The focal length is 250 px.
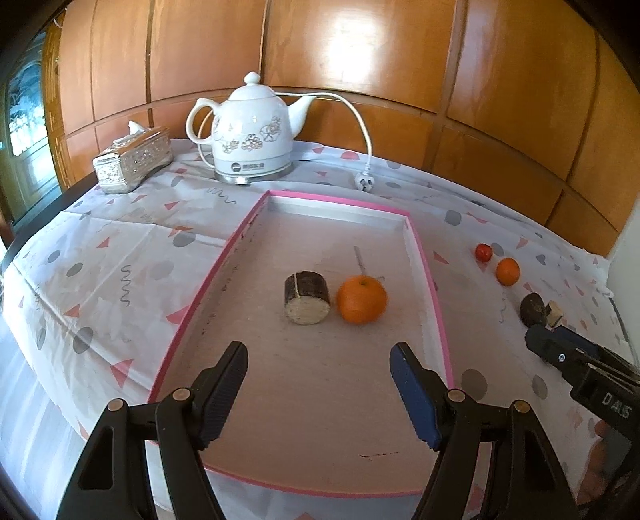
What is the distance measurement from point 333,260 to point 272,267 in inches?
2.50

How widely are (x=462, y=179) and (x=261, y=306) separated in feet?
1.647

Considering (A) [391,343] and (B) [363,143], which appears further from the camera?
(B) [363,143]

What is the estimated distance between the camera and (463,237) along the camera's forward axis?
0.334 meters

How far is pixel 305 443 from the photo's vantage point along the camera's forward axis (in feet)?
0.423

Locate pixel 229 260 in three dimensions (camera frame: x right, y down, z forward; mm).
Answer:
(-82, -17, 216)

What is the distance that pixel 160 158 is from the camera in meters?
0.420

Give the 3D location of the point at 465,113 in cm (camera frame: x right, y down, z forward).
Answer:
(29.8, -33.3, 34.4)

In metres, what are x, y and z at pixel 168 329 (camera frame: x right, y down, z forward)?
(-0.126, 0.043, 0.177)

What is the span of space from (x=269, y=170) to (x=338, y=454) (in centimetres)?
40.1

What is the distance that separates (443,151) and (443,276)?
0.331 m

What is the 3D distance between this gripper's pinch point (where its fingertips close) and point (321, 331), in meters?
0.061

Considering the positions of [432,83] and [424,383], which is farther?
[432,83]

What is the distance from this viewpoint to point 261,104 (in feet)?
1.014

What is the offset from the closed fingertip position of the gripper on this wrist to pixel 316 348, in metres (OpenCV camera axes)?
(-0.001, 0.018, 0.049)

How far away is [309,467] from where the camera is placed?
4.61 inches

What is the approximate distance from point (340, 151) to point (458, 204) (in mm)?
255

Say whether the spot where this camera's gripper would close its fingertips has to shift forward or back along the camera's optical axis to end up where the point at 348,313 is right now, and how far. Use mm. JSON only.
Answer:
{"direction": "forward", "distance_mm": 54}

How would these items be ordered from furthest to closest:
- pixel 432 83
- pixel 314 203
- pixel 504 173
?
pixel 504 173
pixel 432 83
pixel 314 203

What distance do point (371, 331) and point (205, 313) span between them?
0.442 feet

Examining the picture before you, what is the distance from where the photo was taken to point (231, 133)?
32.1 cm

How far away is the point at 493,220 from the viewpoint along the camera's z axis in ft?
1.272

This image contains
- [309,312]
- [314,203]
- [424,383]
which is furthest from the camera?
[314,203]

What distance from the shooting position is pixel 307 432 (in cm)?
13.4

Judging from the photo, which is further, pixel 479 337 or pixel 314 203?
pixel 314 203

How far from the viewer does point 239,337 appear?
179 mm

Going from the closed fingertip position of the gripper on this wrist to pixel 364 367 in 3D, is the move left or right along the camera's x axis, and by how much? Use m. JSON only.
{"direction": "right", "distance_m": 0.034}
